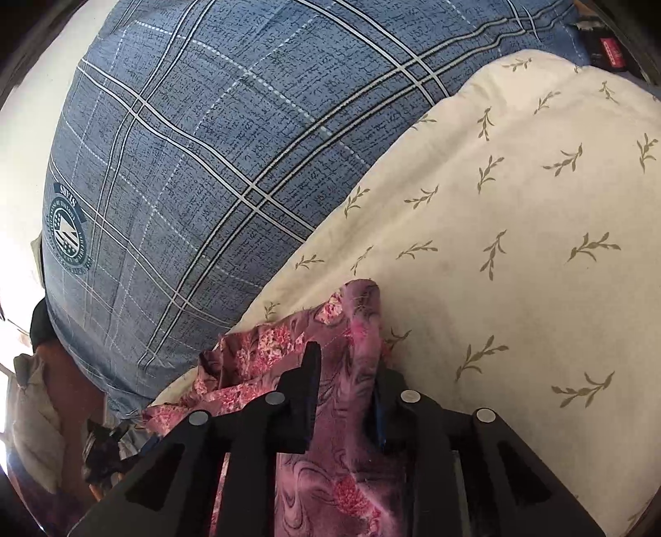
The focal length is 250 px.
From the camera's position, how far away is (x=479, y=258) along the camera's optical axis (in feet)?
0.375

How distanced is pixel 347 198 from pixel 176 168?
150mm

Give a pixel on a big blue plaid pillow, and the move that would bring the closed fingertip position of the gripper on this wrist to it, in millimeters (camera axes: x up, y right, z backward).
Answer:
(207, 165), offset (129, -103, -42)

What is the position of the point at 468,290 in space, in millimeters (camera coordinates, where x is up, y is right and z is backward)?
(-5, 67, -113)

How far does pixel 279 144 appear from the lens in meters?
0.162

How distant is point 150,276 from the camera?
243 millimetres

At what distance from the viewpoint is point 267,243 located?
21.4cm

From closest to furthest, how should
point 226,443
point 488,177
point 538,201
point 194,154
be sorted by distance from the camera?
point 226,443 → point 538,201 → point 488,177 → point 194,154

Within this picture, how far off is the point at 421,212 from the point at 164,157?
214mm

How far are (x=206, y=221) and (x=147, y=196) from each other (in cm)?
7.5

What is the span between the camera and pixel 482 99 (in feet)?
0.393

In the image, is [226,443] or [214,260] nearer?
[226,443]

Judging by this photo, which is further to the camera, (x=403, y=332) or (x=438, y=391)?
(x=403, y=332)

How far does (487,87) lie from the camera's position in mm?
115

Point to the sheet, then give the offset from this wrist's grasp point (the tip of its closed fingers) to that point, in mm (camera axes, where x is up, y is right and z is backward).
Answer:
[517, 248], offset (52, 88, 29)

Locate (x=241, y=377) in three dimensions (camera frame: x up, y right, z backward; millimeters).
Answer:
(-100, -95, -237)

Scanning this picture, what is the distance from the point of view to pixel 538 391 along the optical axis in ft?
0.233

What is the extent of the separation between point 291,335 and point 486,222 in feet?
0.528

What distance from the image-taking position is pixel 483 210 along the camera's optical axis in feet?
0.396
